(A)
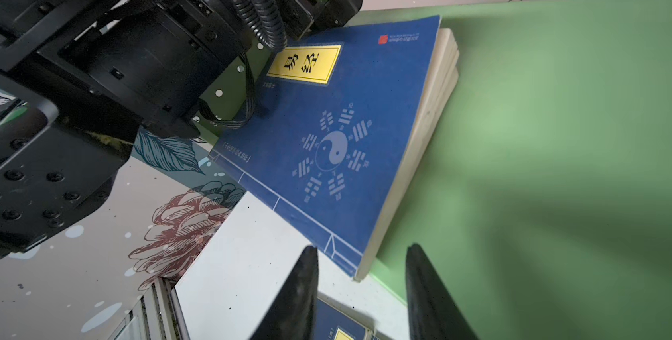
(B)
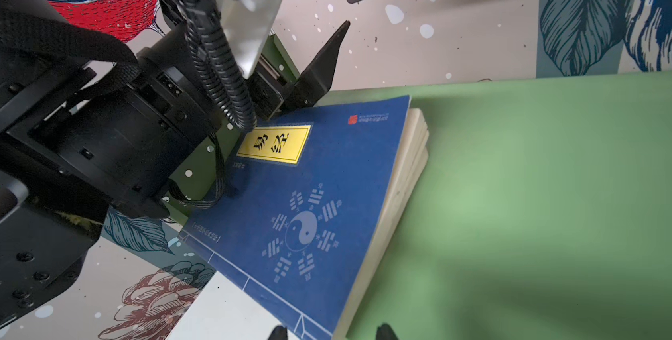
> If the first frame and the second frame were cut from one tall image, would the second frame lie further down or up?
up
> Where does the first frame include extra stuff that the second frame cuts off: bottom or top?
bottom
